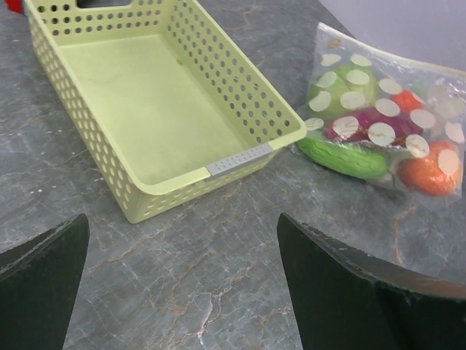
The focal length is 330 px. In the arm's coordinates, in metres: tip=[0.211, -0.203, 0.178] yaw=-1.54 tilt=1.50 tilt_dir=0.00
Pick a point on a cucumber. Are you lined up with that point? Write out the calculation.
Cucumber: pixel (345, 158)
Where the gripper would land if lowered vertically: (128, 310)
Offset right in the picture ~ 0.253 m
Offset up in the picture ~ 0.190 m
Picture right, in the arm's axes = (cos(yaw), sin(yaw)) = (cos(-1.54), sin(-1.54)) = (0.031, -1.000)
Picture up, in the arm's axes = (-sin(yaw), cos(yaw)) = (1.000, 0.031)
Move = offset right * picture right + offset up * picture up = 0.253 * (0.031, -1.000) + 0.190 * (1.000, 0.031) = (0.198, -0.247) m
Goal = tip + move = (0.211, -0.203) + (0.198, -0.247) = (0.409, -0.450) m
Length of the move = sqrt(0.198**2 + (-0.247)**2) = 0.317 m
Lined up (within 0.02 m)? 0.317 >= 0.02, so no
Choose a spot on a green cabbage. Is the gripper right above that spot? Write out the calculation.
Green cabbage: pixel (338, 84)
Where the gripper would land if lowered vertically: (128, 310)
Offset right in the picture ~ 0.240 m
Offset up in the picture ~ 0.282 m
Picture right, in the arm's axes = (cos(yaw), sin(yaw)) = (cos(-1.54), sin(-1.54)) = (0.031, -1.000)
Picture up, in the arm's axes = (-sin(yaw), cos(yaw)) = (1.000, 0.031)
Move = offset right * picture right + offset up * picture up = 0.240 * (0.031, -1.000) + 0.282 * (1.000, 0.031) = (0.289, -0.231) m
Goal = tip + move = (0.211, -0.203) + (0.289, -0.231) = (0.500, -0.434) m
Length of the move = sqrt(0.289**2 + (-0.231)**2) = 0.370 m
Lined up (within 0.02 m)? 0.370 >= 0.02, so no
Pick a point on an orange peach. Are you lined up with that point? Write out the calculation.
Orange peach: pixel (430, 173)
Where the gripper would land if lowered vertically: (128, 310)
Offset right in the picture ~ 0.326 m
Offset up in the picture ~ 0.151 m
Picture right, in the arm's axes = (cos(yaw), sin(yaw)) = (cos(-1.54), sin(-1.54)) = (0.031, -1.000)
Picture up, in the arm's axes = (-sin(yaw), cos(yaw)) = (1.000, 0.031)
Move = offset right * picture right + offset up * picture up = 0.326 * (0.031, -1.000) + 0.151 * (1.000, 0.031) = (0.161, -0.321) m
Goal = tip + move = (0.211, -0.203) + (0.161, -0.321) = (0.372, -0.524) m
Length of the move = sqrt(0.161**2 + (-0.321)**2) = 0.359 m
Lined up (within 0.02 m)? 0.359 >= 0.02, so no
